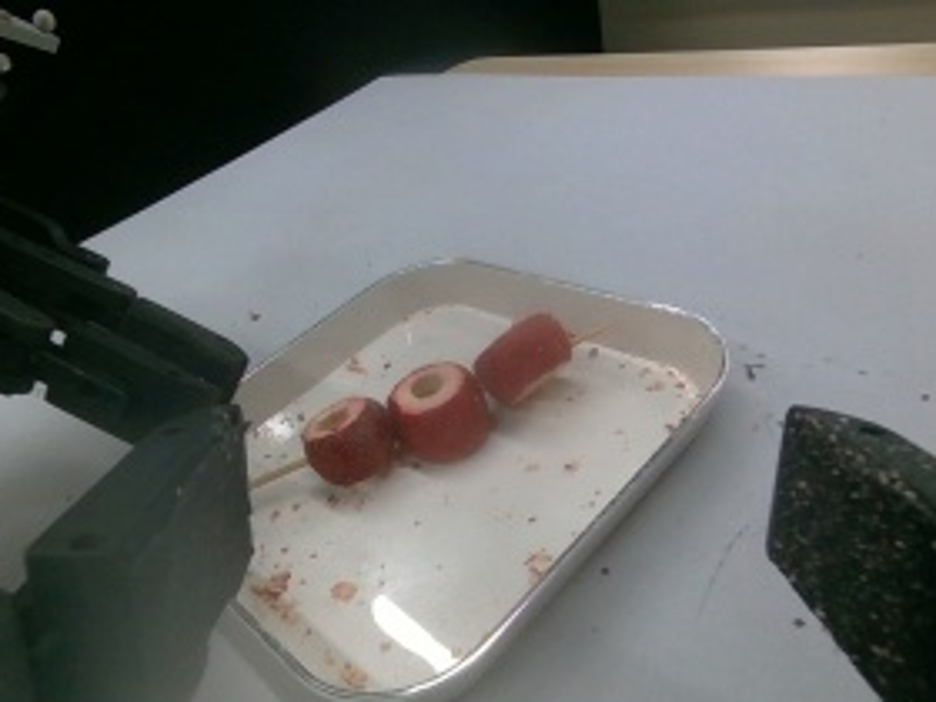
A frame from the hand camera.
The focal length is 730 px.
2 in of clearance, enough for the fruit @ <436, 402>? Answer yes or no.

yes

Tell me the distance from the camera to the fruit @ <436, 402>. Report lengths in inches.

From the look of it, the fruit @ <436, 402> is 8.4 in from the camera.

